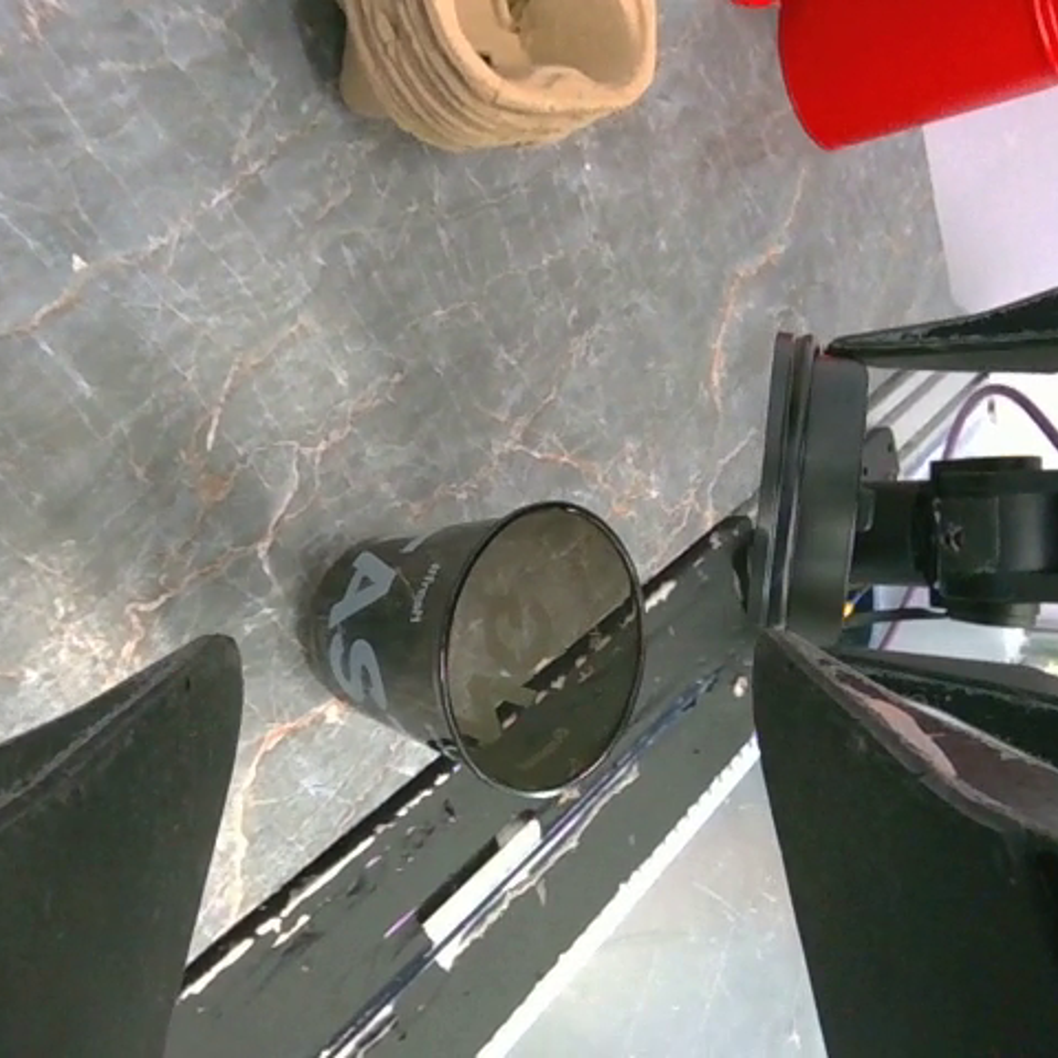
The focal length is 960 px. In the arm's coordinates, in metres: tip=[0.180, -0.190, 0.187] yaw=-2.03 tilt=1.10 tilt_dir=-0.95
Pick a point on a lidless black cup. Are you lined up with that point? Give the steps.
Lidless black cup: pixel (428, 662)
Spot straight below the gripper: (78, 608)
Error right in the image ~ 0.064 m
Error up in the image ~ -0.014 m
Image right, in the arm's axes = (cos(yaw), sin(yaw)) = (cos(-2.03), sin(-2.03)) = (-0.443, -0.896)
Image up, in the arm's axes = (-sin(yaw), cos(yaw)) = (0.896, -0.443)
Move = error right * image right + error up * image up = 0.064 * (-0.443, -0.896) + (-0.014) * (0.896, -0.443) = (-0.041, -0.051) m
Target = tip + move = (0.180, -0.190) + (-0.041, -0.051) = (0.139, -0.241) m
Distance to move = sqrt((-0.041)**2 + (-0.051)**2) = 0.065 m
Lined up (within 0.02 m)? 0.065 >= 0.02, so no
